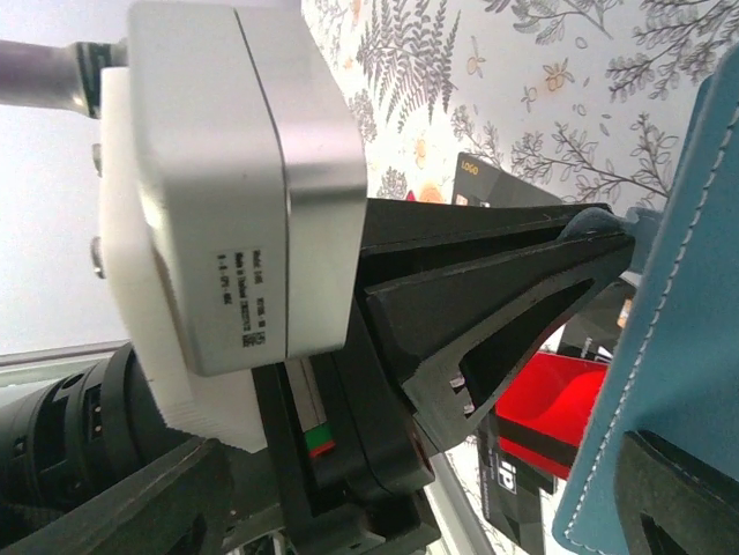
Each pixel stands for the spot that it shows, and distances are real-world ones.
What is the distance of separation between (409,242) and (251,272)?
6.5 cm

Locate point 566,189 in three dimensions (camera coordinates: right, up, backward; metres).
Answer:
(0.077, 0.035, -0.188)

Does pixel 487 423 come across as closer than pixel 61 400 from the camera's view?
No

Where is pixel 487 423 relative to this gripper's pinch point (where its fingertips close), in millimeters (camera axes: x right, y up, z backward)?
(52, -43, -164)

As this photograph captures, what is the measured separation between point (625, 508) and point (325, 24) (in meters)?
0.467

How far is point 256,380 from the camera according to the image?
107 mm

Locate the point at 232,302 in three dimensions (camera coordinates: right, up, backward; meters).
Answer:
(-0.017, -0.003, -0.065)

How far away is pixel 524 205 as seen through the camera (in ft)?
0.699

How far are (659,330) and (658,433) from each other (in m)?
0.021

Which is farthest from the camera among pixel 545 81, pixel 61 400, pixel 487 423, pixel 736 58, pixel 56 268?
pixel 56 268

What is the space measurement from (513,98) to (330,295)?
0.584 ft

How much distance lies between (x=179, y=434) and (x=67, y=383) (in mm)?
40

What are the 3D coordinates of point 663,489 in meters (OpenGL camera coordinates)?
(0.048, -0.035, -0.076)

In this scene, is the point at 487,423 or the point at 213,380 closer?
the point at 213,380

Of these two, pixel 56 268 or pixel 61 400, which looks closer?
pixel 61 400

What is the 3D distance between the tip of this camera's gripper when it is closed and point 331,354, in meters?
0.028

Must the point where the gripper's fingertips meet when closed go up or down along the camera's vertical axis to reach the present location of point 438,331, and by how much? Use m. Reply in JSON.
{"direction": "up", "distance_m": 0.023}

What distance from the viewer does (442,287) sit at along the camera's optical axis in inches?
4.45

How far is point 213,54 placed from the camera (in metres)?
0.063

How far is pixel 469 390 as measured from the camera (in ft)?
0.471

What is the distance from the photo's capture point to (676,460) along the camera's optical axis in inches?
2.90

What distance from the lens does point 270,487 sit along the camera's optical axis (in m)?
0.125

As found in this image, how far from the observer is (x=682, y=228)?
72mm

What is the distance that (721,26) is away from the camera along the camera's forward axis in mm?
126

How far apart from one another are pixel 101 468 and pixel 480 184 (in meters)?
0.194

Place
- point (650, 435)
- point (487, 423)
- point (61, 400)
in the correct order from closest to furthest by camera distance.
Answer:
point (650, 435) → point (61, 400) → point (487, 423)

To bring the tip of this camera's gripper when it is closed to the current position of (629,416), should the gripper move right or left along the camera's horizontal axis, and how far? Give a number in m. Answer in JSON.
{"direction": "right", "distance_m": 0.036}
